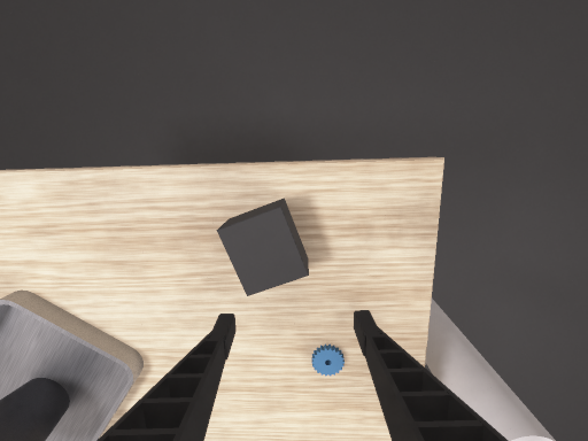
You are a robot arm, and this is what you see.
**lateral/vertical alignment correction for the box near (264, 247)
Report lengths in metres. Roughly is fine.**
0.03 meters left / 0.00 meters up

**lateral/vertical alignment correction for the gear near (330, 364)
Report lengths in metres. Roughly is fine.**
0.04 meters right / 0.16 meters down

**lateral/vertical alignment correction for the tray near (66, 362)
Report lengths in metres. Roughly is fine.**
0.28 meters left / 0.17 meters down

**lateral/vertical alignment correction for the cup near (32, 410)
Report lengths in metres. Roughly is fine.**
0.29 meters left / 0.20 meters down

